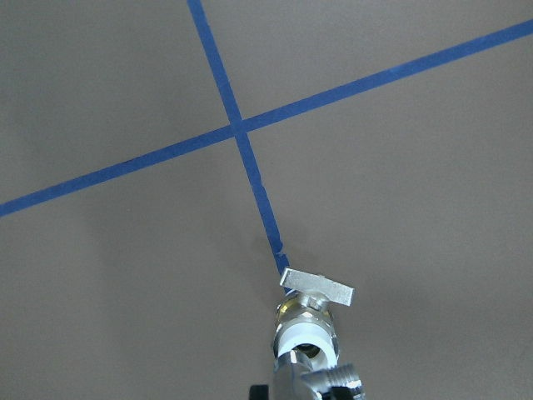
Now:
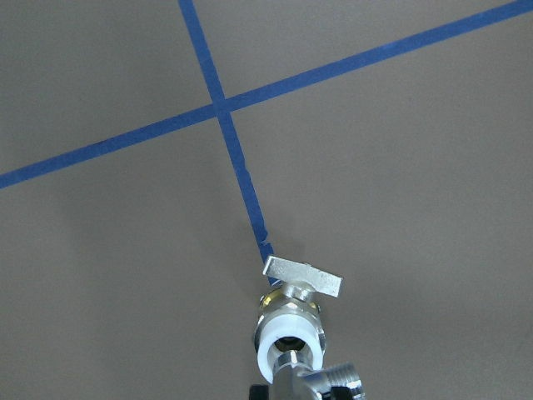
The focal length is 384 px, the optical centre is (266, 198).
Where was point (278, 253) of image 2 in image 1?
[294, 265]
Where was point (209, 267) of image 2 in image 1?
[228, 277]
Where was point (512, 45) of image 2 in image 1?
[513, 66]
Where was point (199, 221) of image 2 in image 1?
[219, 234]
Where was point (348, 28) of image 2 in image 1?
[357, 53]
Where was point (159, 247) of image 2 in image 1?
[182, 259]
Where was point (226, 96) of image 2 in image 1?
[244, 117]
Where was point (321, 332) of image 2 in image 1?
[334, 338]
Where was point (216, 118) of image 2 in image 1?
[233, 138]
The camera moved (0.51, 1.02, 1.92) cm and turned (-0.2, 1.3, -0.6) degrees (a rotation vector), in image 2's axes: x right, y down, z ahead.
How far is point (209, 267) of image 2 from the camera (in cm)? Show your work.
Match in image 1: (228, 277)
Lens distortion: small
Without the rotation = (228, 277) rotated by (0.2, -1.3, 0.6) degrees = (218, 275)
Shift in x = 218 - 209 = 9 px, too small to triangulate
Depth by eye: about 29.1 cm
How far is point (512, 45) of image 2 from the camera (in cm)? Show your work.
Match in image 1: (513, 66)
Lens distortion: small
Without the rotation = (513, 66) rotated by (0.2, -1.3, 0.6) degrees = (502, 69)
Shift in y = 69 - 45 = 24 px
Pixels from centre = 69 - 198 = -129 px
Depth = (focal length * move down - pixels from centre * move ahead) / shift = (384 * 1.02 - (-129) * 1.92) / 24 = (391.68 - (-247.68)) / 24 = 639.36 / 24 = 26.6 cm
